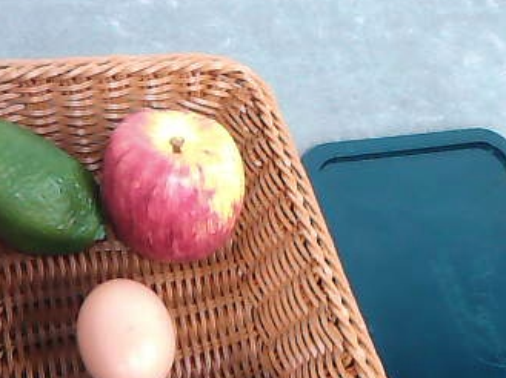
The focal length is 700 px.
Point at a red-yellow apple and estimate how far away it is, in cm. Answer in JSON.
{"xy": [174, 172], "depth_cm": 32.5}
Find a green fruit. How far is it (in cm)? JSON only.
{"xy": [6, 179], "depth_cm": 32.1}
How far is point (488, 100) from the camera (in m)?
0.526
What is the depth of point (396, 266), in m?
0.427
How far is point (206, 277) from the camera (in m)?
0.383
